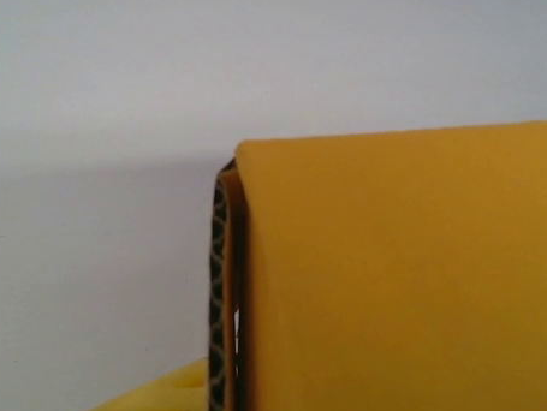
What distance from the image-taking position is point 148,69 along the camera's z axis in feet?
1.128

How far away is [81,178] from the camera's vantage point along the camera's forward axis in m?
0.270

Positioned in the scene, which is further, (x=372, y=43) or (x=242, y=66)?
(x=372, y=43)

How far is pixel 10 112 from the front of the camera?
11.24 inches

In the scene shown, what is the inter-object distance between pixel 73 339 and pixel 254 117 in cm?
19.6

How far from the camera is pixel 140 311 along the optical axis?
0.232 metres

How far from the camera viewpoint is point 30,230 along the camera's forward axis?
242 mm

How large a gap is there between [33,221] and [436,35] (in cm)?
41.4

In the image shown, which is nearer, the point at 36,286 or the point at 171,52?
the point at 36,286

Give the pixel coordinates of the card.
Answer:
(424,315)

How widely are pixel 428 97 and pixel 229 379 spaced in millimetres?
377

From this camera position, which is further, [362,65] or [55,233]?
[362,65]

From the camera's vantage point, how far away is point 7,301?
21.7 centimetres

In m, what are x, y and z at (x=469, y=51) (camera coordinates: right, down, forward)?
(0.189, -0.150, 0.475)

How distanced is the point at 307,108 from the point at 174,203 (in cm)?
13.8

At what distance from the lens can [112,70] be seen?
1.092ft

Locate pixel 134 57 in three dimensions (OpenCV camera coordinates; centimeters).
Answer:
(-10.5, -11.2, 34.7)

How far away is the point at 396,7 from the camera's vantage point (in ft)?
1.622
